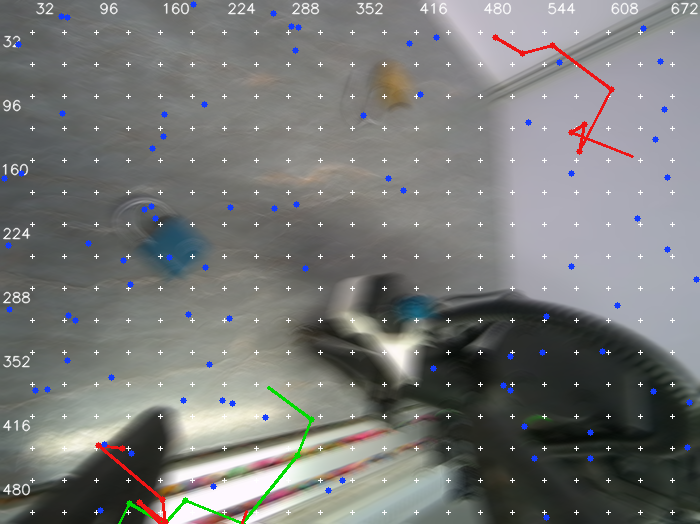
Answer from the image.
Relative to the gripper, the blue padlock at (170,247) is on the left.
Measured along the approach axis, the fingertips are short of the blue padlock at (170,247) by 153 millimetres.
